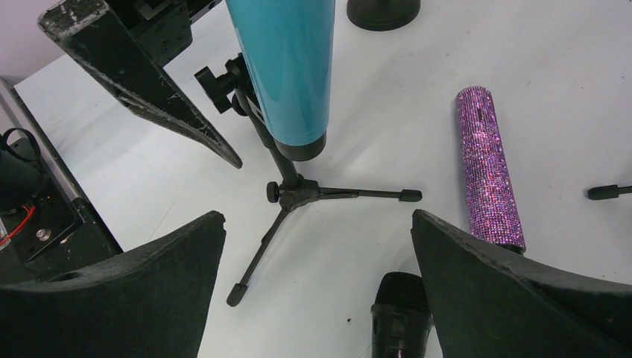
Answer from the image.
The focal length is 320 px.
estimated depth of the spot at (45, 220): 38 cm
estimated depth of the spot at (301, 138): 15 cm
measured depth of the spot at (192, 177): 39 cm
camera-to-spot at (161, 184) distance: 39 cm
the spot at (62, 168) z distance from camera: 43 cm
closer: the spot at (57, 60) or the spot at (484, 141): The spot at (484, 141)
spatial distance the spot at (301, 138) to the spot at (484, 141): 23 cm
